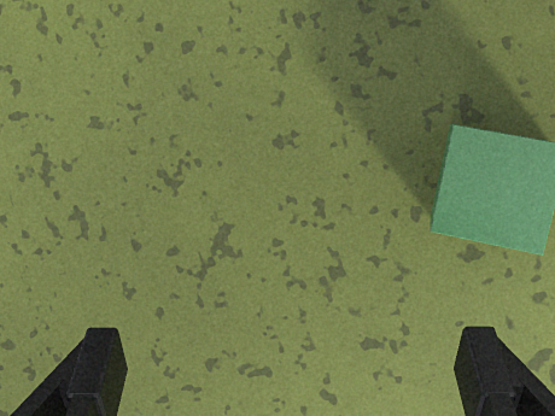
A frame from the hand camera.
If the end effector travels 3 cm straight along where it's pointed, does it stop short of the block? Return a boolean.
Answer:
true
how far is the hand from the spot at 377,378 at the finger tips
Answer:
12.0 cm
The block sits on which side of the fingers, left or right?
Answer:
right
